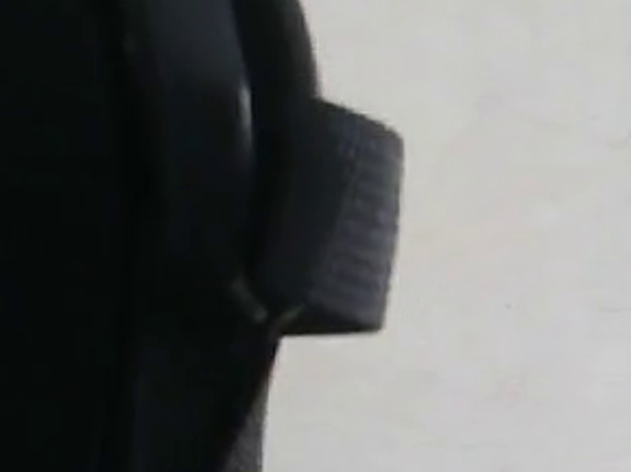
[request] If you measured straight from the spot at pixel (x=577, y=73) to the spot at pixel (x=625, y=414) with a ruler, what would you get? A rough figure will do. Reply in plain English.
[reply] The 3D distance between the spot at pixel (x=577, y=73) and the spot at pixel (x=625, y=414) comes to 4 in.
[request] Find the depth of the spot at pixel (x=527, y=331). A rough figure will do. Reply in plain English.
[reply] The spot at pixel (x=527, y=331) lies at roughly 12 in from the camera.
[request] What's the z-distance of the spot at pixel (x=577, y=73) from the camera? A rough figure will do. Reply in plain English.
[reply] In camera coordinates, the spot at pixel (x=577, y=73) has a depth of 13 in.
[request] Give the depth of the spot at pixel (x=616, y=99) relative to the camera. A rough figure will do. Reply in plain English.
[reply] From where the picture was taken, the spot at pixel (x=616, y=99) is about 13 in away.
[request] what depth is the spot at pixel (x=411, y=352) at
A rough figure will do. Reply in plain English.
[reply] The depth at the spot at pixel (x=411, y=352) is 11 in.
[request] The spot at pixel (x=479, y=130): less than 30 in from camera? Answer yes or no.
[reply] yes
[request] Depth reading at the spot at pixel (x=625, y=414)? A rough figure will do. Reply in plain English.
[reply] The picture puts the spot at pixel (x=625, y=414) at a depth of 12 in.
